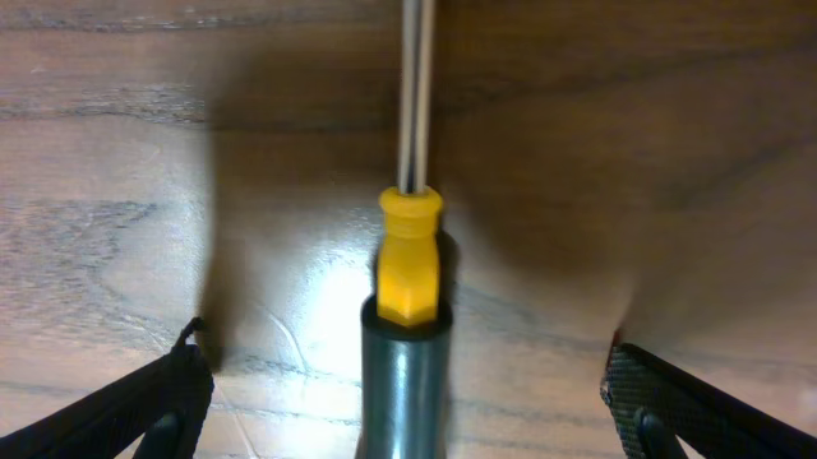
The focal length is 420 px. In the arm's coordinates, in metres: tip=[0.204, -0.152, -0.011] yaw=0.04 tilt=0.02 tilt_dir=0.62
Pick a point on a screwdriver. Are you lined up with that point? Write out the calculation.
Screwdriver: at (406, 320)
Spot straight below the gripper: (403, 379)
Offset right in the image ≈ 0.000 m
Offset up in the image ≈ 0.024 m
Image right, in the arm's axes = (cos(yaw), sin(yaw)) = (cos(0.04), sin(0.04)) = (0.999, 0.040)
Image up, in the arm's axes = (-sin(yaw), cos(yaw)) = (-0.040, 0.999)
Move = offset right · image right + offset up · image up = 0.000 · (0.999, 0.040) + 0.024 · (-0.040, 0.999) = (-0.001, 0.024) m
Goal = tip + move = (0.204, -0.152) + (-0.001, 0.024) = (0.203, -0.128) m
Length of the move = √((-0.001)² + 0.024²) = 0.024 m
Lined up (within 0.02 m)? 0.024 ≥ 0.02, so no
